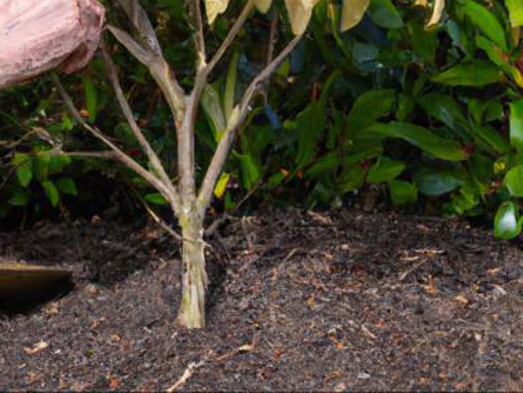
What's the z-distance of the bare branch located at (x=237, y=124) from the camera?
153 centimetres
